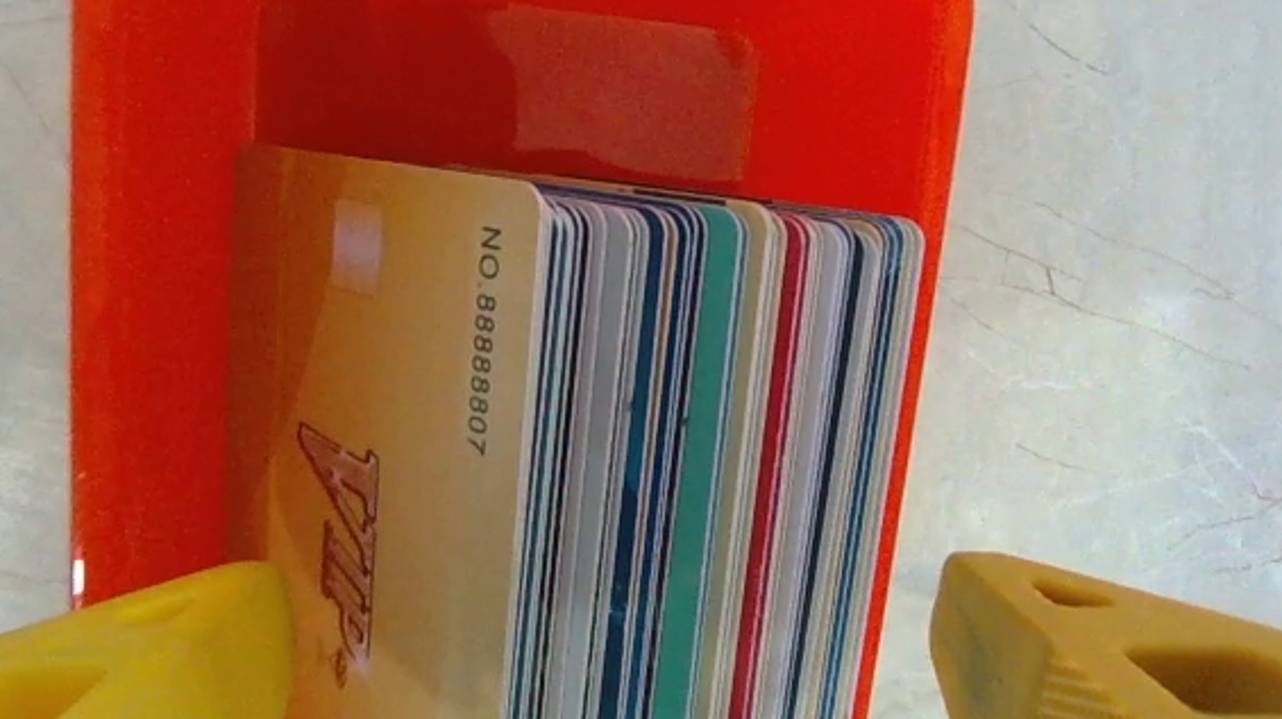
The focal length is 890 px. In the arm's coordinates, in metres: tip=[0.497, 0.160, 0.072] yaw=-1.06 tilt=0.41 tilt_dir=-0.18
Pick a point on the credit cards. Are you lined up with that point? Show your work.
Credit cards: at (654, 475)
Going straight down, the gripper lands at: (611, 607)
Error right in the picture ≈ 0.006 m
Error up in the picture ≈ 0.014 m
Picture right, in the arm's axes = (cos(yaw), sin(yaw)) = (cos(-1.06), sin(-1.06)) = (0.489, -0.872)
Picture up, in the arm's axes = (-sin(yaw), cos(yaw)) = (0.872, 0.489)
Move = error right × picture right + error up × picture up = 0.006 × (0.489, -0.872) + 0.014 × (0.872, 0.489) = (0.015, 0.002) m
New position = tip + move = (0.497, 0.160) + (0.015, 0.002) = (0.512, 0.162) m
Distance to move = √(0.015² + 0.002²) = 0.015 m
Lined up (within 0.02 m)? 0.015 < 0.02, so yes
